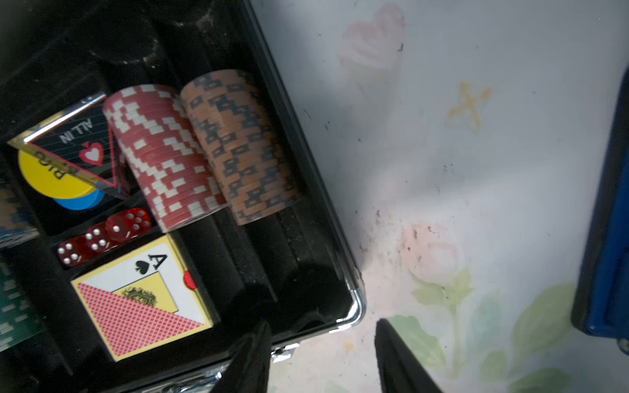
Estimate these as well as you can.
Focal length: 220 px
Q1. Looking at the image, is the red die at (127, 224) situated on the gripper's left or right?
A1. left

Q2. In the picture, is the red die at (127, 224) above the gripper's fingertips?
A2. yes

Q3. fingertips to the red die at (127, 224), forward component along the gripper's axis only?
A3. 6.8 centimetres

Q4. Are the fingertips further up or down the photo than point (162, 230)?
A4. down

